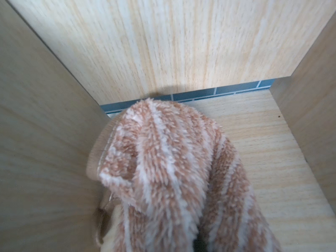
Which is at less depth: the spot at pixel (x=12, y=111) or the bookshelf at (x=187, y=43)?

The spot at pixel (x=12, y=111) is the nearer one.

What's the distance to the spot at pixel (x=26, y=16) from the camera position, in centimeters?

Its depth is about 7 cm.

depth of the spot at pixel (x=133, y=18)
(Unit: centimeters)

8 cm or so.

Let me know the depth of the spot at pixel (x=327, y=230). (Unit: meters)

0.09 m or so.

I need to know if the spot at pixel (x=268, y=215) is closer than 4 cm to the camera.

No.

